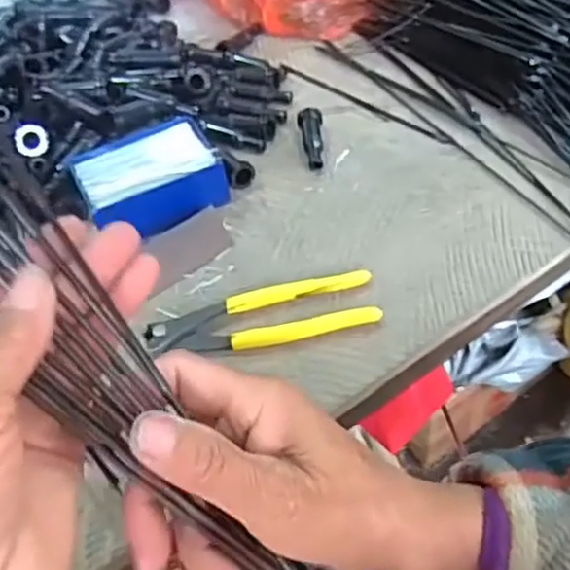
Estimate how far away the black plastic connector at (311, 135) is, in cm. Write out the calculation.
Endpoints: (309, 107), (311, 170)
True size ~ 5.7 cm
Apparent size = sqrt((311 - 309)**2 + (170 - 107)**2) = 63 px
Focal length ~ 680 px
Distance = focal length * true size / apparent size = 680 * 5.7 / 63 = 61.5 cm
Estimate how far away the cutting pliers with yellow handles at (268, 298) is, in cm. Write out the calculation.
Endpoints: (144, 342), (361, 269)
True size ~ 16.2 cm
Apparent size = sqrt((361 - 144)**2 + (342 - 269)**2) = 229 px
Distance = focal length * true size / apparent size = 680 * 16.2 / 229 = 48.1 cm
